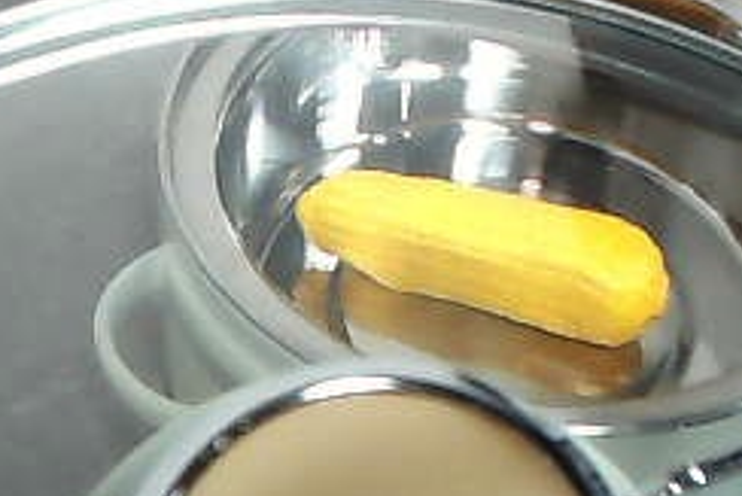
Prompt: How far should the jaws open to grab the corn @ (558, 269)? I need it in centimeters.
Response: 4.1

